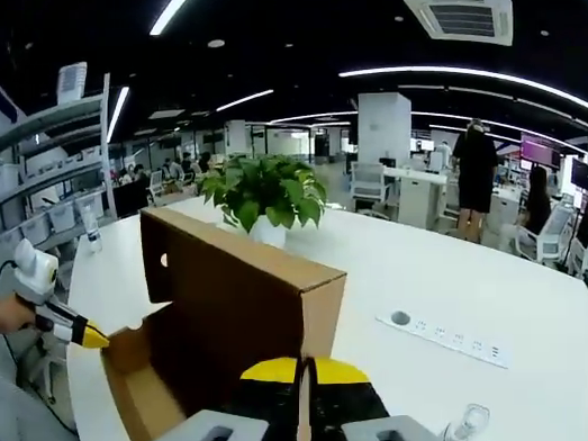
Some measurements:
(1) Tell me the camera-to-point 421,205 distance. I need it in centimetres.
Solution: 275.5 centimeters.
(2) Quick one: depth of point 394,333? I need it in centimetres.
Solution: I'd estimate 37.1 centimeters.
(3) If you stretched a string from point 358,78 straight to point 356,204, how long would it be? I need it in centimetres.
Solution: Close to 296.1 centimeters.
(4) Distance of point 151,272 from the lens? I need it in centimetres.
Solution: It's about 30.3 centimeters away.
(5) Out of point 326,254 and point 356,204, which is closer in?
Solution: point 326,254
